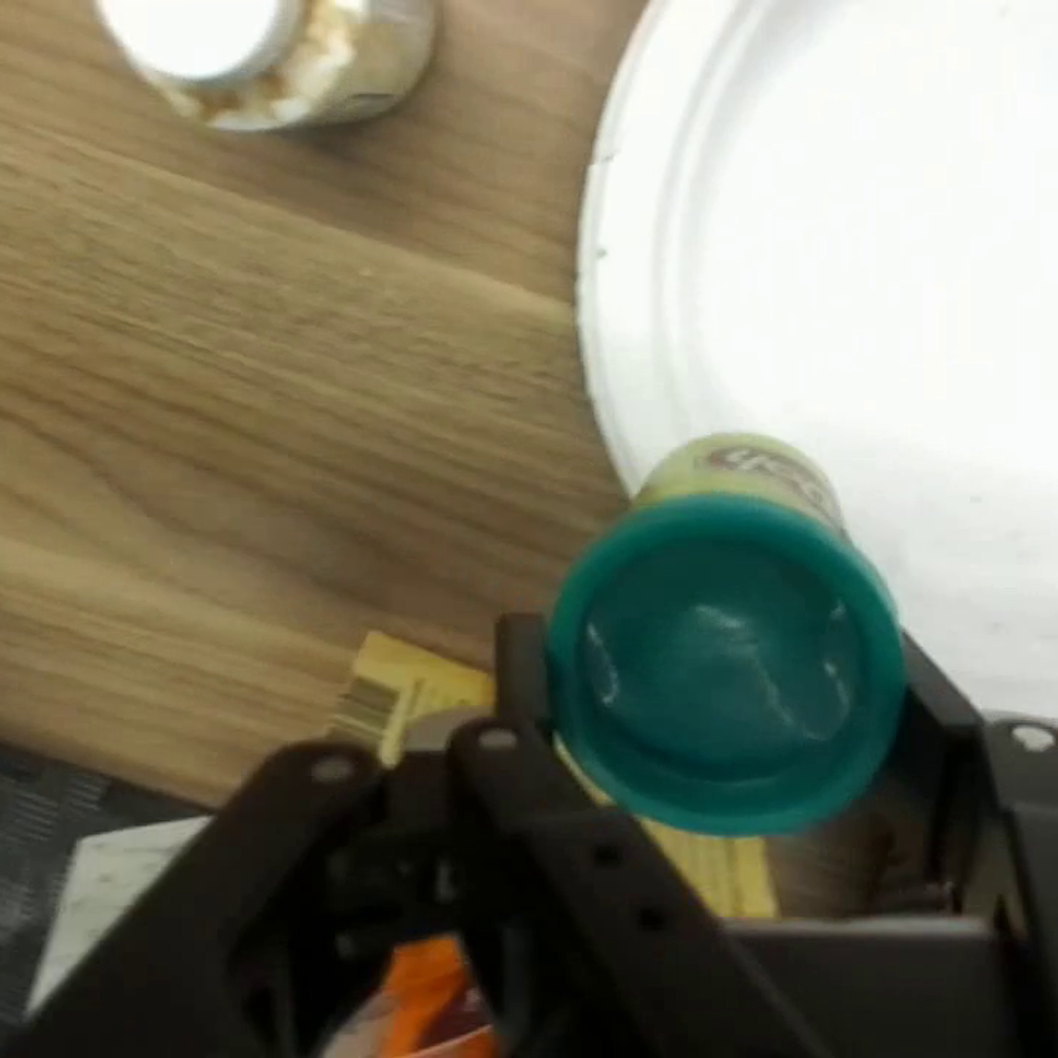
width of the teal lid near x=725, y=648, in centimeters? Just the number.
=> 4.7
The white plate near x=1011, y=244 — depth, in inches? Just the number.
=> 9.4
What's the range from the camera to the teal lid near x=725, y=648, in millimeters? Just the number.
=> 150
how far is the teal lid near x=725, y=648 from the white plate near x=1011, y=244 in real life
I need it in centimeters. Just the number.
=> 14.6
